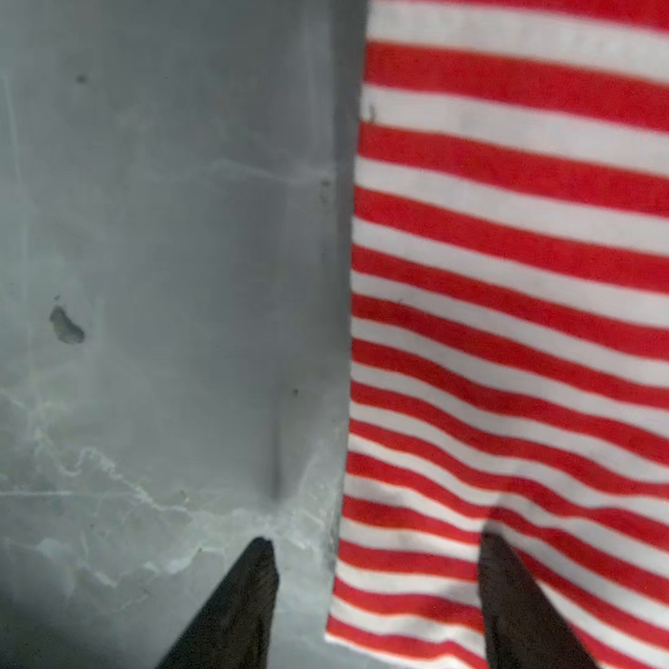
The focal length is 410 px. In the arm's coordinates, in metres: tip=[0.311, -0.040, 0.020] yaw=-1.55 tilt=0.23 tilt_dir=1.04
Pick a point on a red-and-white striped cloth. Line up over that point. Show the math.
Red-and-white striped cloth: at (640, 367)
Going straight down, the gripper lands at: (367, 545)
Error right in the picture: about 0.048 m
Error up in the picture: about 0.049 m
Picture right, in the arm's axes = (cos(yaw), sin(yaw)) = (cos(-1.55), sin(-1.55)) = (0.021, -1.000)
Picture up, in the arm's axes = (-sin(yaw), cos(yaw)) = (1.000, 0.021)
Move = error right * picture right + error up * picture up = 0.048 * (0.021, -1.000) + 0.049 * (1.000, 0.021) = (0.050, -0.047) m
Target = tip + move = (0.311, -0.040) + (0.050, -0.047) = (0.361, -0.087) m
Distance to move = sqrt(0.050^2 + (-0.047)^2) = 0.069 m
Lined up already (within 0.02 m)? 0.069 >= 0.02, so no
